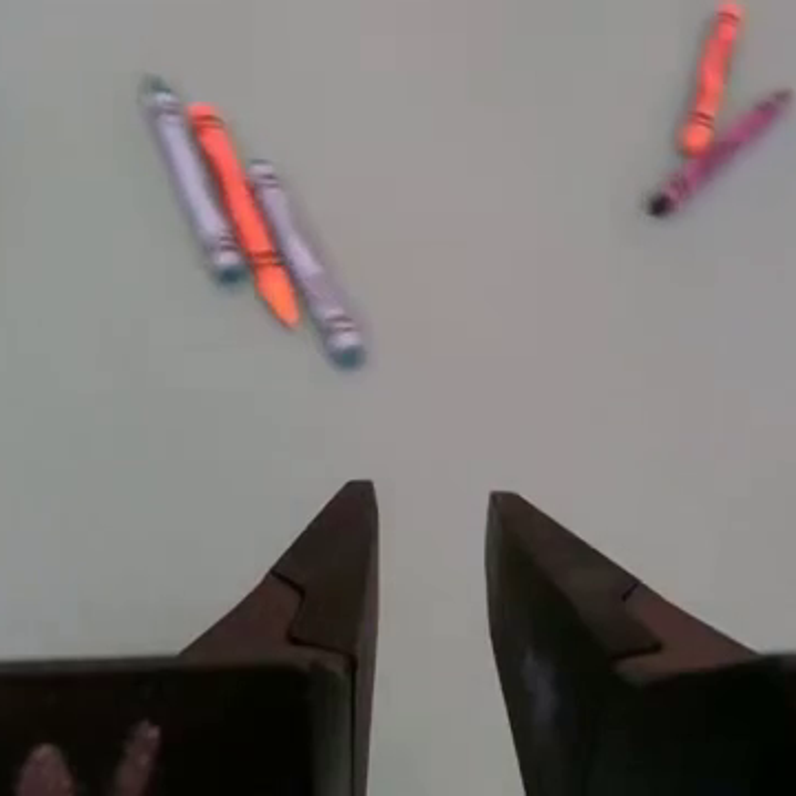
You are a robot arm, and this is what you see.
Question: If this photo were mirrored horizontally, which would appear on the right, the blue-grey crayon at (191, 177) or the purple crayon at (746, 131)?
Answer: the blue-grey crayon

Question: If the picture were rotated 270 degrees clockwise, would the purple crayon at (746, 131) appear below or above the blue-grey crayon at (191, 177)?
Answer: above

